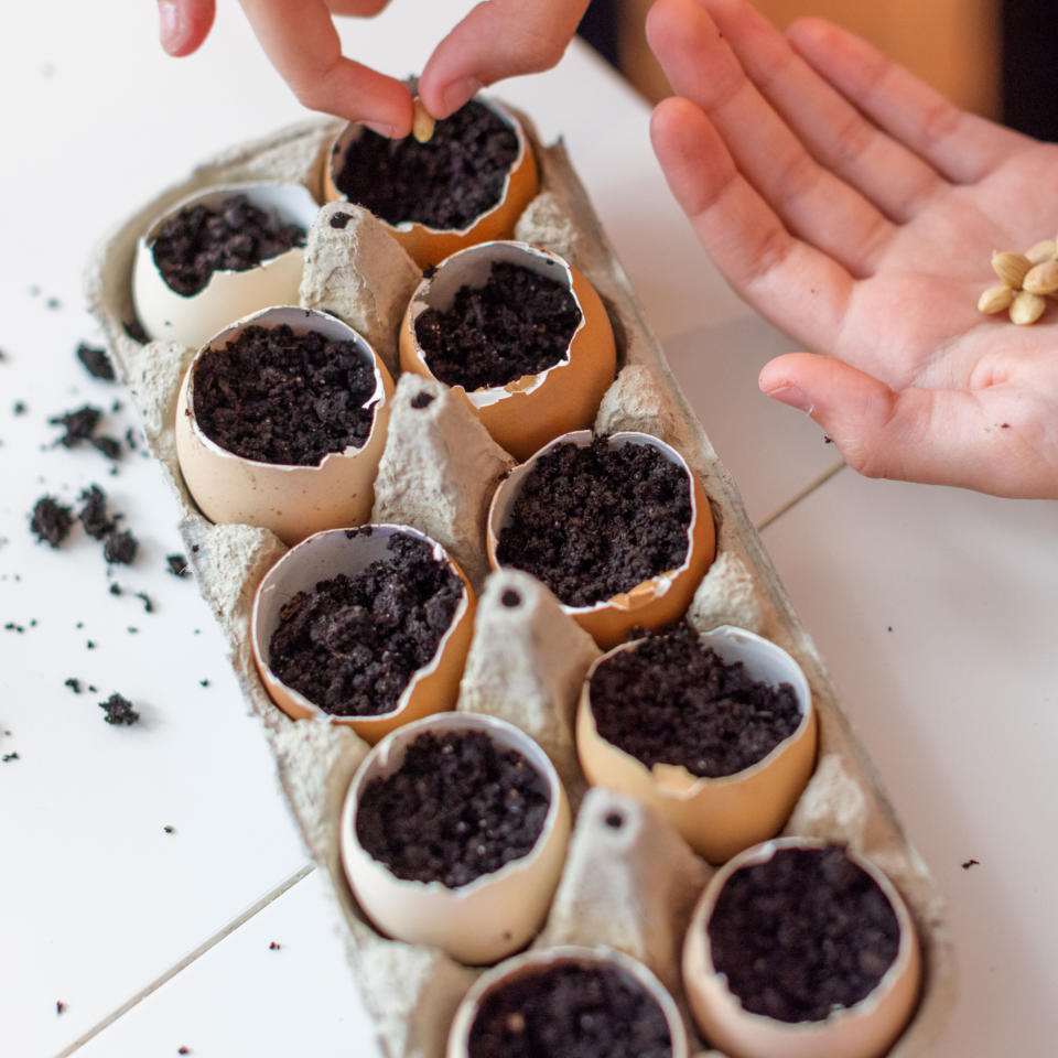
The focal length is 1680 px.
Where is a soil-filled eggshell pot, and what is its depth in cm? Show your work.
Location: (456, 837)
Endpoints: (447, 713), (465, 962)
Size in the image = √((465 - 447)² + (962 - 713)²) = 250 px
True size ≈ 4.8 cm
Distance = focal length · true size / size in the image = 1680 · 4.8 / 250 = 32.3 cm
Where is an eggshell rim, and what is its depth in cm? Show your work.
Location: (679, 773)
Endpoints: (604, 744), (811, 695)
Size in the image = √((811 - 604)² + (744 - 695)²) = 213 px
True size ≈ 4.1 cm
Distance = focal length · true size / size in the image = 1680 · 4.1 / 213 = 32.3 cm
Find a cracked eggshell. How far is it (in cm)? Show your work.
Location: (478, 900)
Endpoints: (425, 720), (483, 962)
Size in the image = √((483 - 425)² + (962 - 720)²) = 249 px
True size ≈ 4.7 cm
Distance = focal length · true size / size in the image = 1680 · 4.7 / 249 = 31.7 cm
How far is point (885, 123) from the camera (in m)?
0.480
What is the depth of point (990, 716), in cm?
38.8
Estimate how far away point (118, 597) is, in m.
0.426
